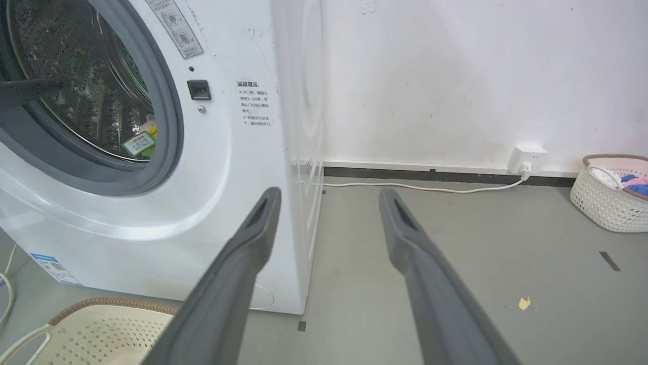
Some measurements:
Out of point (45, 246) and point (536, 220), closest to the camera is point (45, 246).
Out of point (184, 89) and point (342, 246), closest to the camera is point (184, 89).
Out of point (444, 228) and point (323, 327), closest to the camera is point (323, 327).
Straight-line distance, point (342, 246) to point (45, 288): 77.2 cm.
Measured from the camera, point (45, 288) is 58.9 cm away.
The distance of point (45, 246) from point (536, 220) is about 125.7 cm.
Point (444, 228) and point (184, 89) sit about 73.4 cm from each other.
